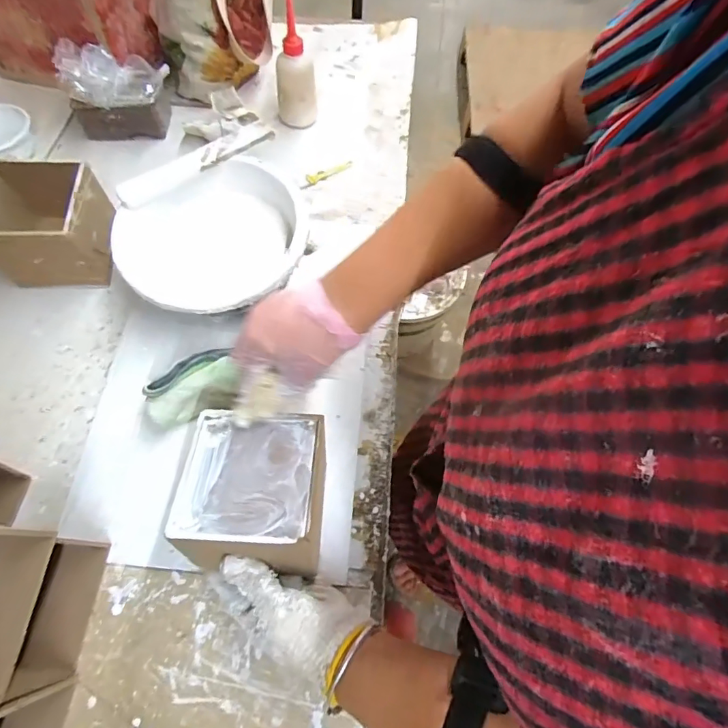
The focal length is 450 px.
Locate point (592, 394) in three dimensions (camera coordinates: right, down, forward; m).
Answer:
(0.076, 0.010, 0.152)

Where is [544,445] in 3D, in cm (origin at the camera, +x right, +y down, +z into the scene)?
(6.7, 3.0, 16.9)

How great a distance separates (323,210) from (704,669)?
62.0cm

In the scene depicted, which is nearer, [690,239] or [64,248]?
[690,239]

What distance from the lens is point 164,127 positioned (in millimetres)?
686

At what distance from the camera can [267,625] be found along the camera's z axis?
353 mm

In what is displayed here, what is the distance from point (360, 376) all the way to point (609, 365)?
0.394m

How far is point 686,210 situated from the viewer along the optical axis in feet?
0.465

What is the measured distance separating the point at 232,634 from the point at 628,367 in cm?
43.0

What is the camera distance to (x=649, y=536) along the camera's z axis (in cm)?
13.6

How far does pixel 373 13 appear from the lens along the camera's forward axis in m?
2.071

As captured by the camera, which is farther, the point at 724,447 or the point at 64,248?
the point at 64,248

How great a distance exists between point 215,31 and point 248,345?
609mm

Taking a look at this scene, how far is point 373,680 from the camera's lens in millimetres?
312

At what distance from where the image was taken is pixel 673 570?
128 mm

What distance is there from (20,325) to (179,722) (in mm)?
487

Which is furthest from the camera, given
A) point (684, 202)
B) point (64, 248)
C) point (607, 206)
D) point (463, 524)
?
point (64, 248)

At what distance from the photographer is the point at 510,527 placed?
180 millimetres

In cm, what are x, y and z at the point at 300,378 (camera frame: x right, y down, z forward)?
(-5.0, 1.1, 35.0)

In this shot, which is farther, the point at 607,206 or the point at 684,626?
the point at 607,206

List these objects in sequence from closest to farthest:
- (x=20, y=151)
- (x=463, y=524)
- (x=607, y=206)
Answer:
1. (x=607, y=206)
2. (x=463, y=524)
3. (x=20, y=151)

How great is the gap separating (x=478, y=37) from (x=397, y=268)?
2.030m

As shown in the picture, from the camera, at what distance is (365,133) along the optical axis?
72.1 centimetres
